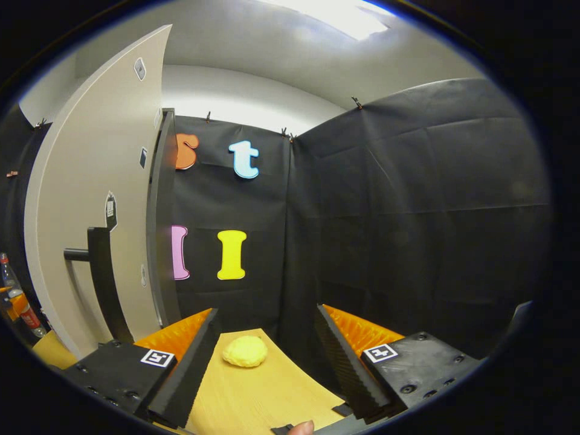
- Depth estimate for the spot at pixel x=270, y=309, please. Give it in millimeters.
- 1074 millimeters.
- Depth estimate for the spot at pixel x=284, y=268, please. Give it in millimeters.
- 1142 millimeters.
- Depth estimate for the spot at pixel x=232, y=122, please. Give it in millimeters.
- 1024 millimeters.
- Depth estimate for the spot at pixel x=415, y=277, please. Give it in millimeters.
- 531 millimeters.
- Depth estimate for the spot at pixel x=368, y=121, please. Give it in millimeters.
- 727 millimeters.
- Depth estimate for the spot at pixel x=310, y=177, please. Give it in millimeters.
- 1044 millimeters.
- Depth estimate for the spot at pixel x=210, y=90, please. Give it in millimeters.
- 983 millimeters or so.
